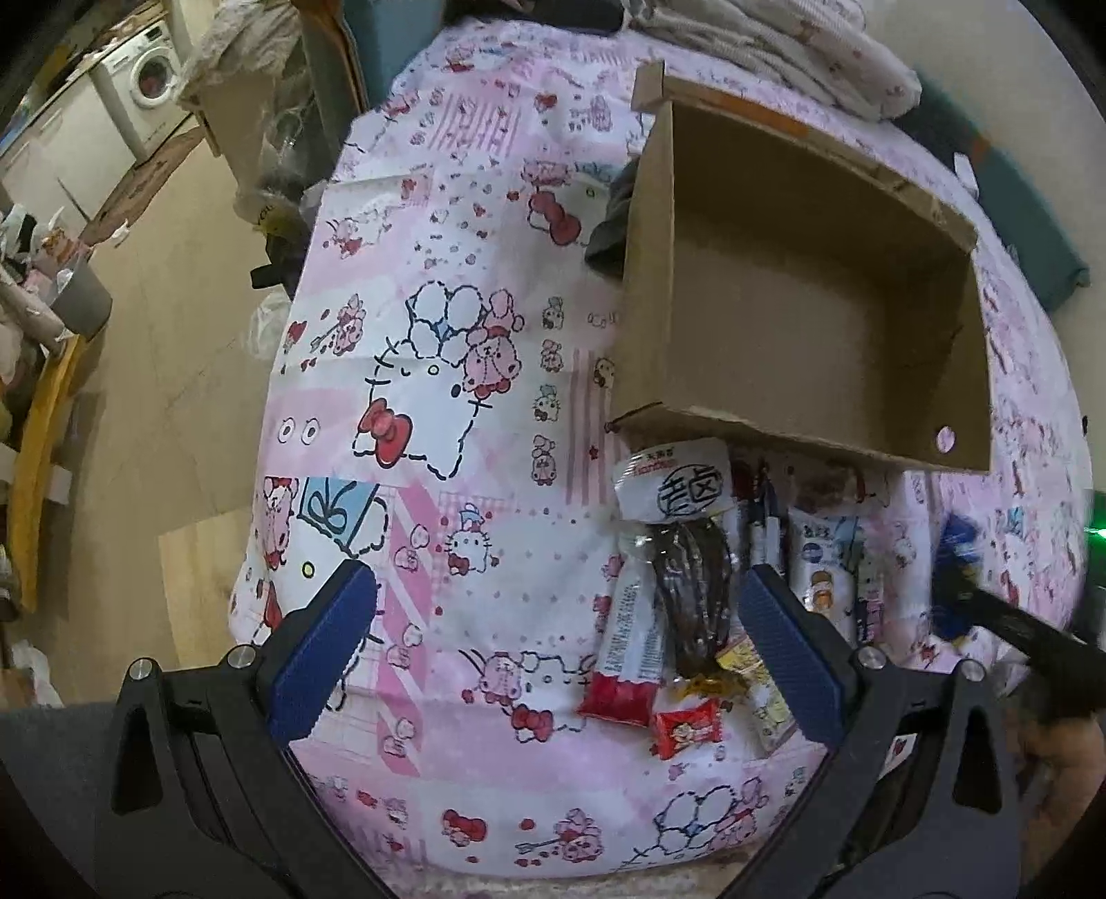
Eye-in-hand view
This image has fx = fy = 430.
The nearer to the camera, of the red-ended bar and the pink cartoon-print sheet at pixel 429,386, is the red-ended bar.
The white packet at pixel 675,483 is approximately 0.043 m in width.
From the viewpoint of this photo, the dark brown packet at pixel 695,594 is 0.208 m away.
When the box and the white packet at pixel 675,483 are compared by camera distance, the farther is the box.
The small red packet at pixel 688,727 lies at roughly 0.188 m from the camera.
